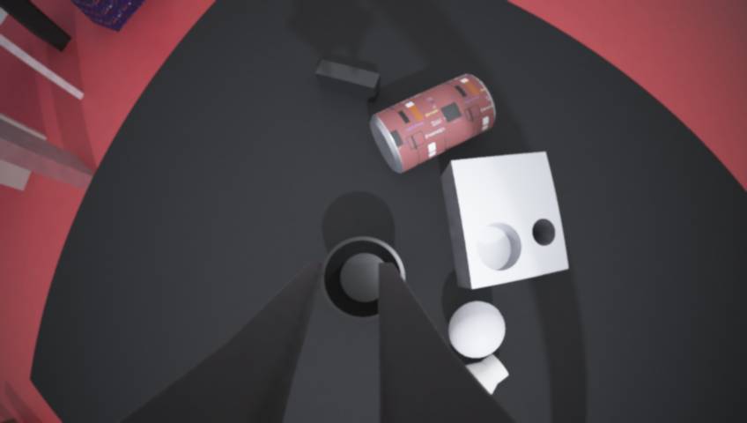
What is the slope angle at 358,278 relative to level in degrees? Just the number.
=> 0
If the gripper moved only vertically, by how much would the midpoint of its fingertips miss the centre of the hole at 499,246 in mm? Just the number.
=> 125
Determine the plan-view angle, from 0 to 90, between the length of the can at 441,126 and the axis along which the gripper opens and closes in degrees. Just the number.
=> 28
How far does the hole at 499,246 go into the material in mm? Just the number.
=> 29
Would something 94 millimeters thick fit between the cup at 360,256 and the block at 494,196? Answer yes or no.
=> No
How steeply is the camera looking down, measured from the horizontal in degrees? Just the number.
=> 80
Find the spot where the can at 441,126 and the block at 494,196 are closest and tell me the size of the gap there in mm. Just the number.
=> 17
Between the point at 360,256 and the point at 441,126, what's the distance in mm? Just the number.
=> 156
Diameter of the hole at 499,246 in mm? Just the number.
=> 46
